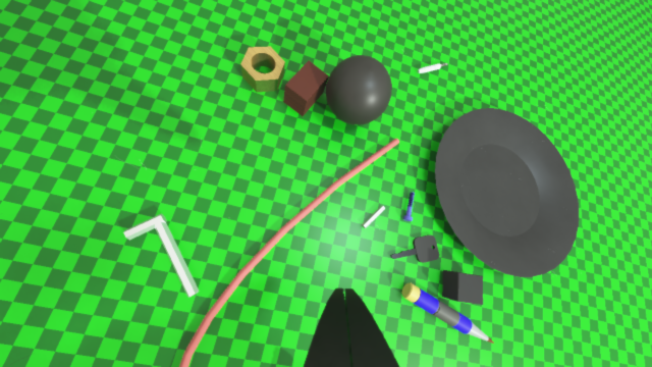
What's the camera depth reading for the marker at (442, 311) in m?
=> 0.237 m
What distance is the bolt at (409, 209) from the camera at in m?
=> 0.264 m
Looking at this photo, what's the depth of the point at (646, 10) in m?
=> 0.489 m
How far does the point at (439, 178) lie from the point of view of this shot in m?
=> 0.270 m
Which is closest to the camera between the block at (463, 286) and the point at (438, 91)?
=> the block at (463, 286)
